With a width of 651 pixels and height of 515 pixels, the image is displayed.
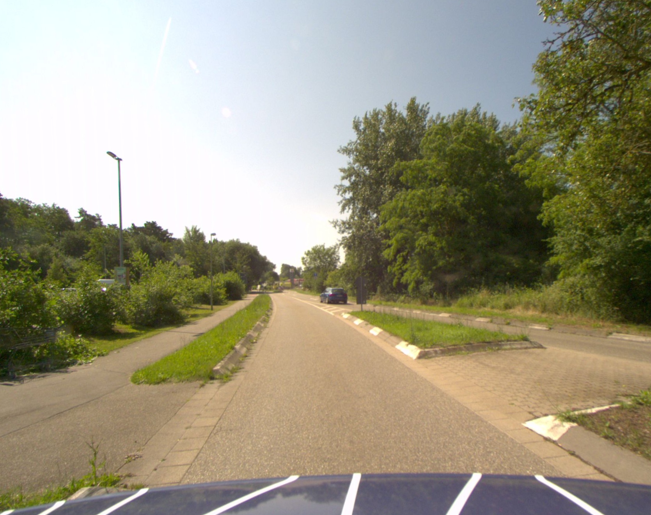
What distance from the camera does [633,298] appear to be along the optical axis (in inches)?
515

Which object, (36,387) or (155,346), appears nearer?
(36,387)

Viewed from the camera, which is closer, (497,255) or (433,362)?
(433,362)

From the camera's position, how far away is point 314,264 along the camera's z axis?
73463 millimetres

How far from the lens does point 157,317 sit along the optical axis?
738 inches

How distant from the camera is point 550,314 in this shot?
48.8 ft

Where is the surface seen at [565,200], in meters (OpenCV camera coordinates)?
(9.17, -2.14, 12.98)

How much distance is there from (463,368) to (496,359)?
3.77ft

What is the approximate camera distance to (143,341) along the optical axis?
43.1 feet

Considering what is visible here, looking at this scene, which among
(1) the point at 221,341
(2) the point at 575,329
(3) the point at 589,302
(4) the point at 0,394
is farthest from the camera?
(3) the point at 589,302

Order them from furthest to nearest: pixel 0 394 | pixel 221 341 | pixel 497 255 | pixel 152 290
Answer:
1. pixel 497 255
2. pixel 152 290
3. pixel 221 341
4. pixel 0 394

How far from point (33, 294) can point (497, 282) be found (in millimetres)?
22725

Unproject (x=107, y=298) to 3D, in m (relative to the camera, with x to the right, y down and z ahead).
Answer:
(-8.79, 1.76, 15.35)

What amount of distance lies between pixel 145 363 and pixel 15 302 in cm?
310

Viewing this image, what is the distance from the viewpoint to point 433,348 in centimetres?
761

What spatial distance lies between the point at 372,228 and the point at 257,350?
29080 millimetres

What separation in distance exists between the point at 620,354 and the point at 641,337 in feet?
9.76

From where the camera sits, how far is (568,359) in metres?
7.03

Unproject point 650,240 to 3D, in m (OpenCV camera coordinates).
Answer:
(9.95, -0.55, 10.05)

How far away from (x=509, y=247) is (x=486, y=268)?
3281mm

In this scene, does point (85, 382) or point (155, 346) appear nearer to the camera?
point (85, 382)

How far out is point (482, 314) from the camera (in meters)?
16.6

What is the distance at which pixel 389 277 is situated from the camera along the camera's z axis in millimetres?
36651
